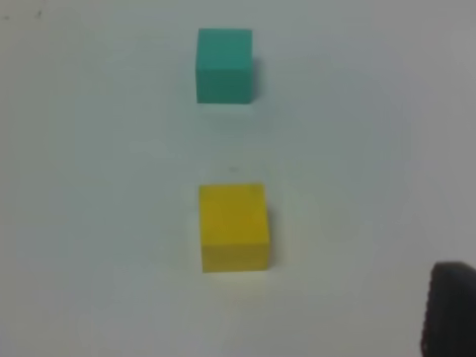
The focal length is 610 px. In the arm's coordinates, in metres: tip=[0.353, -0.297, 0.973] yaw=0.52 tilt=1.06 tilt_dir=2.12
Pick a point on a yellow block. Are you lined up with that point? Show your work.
Yellow block: at (234, 225)
Going straight down, the gripper lands: below the picture
Offset right in the picture ≈ 0.019 m
Offset up in the picture ≈ 0.134 m
Picture right, in the arm's axes = (cos(yaw), sin(yaw)) = (cos(0.52), sin(0.52)) = (0.868, 0.497)
Picture up, in the arm's axes = (-sin(yaw), cos(yaw)) = (-0.497, 0.868)
Move = offset right * picture right + offset up * picture up = 0.019 * (0.868, 0.497) + 0.134 * (-0.497, 0.868) = (-0.050, 0.126) m
New position = tip + move = (0.353, -0.297) + (-0.050, 0.126) = (0.303, -0.171) m
Length of the move = sqrt((-0.050)^2 + 0.126^2) = 0.136 m
Lined up (within 0.02 m)? 0.136 >= 0.02, so no
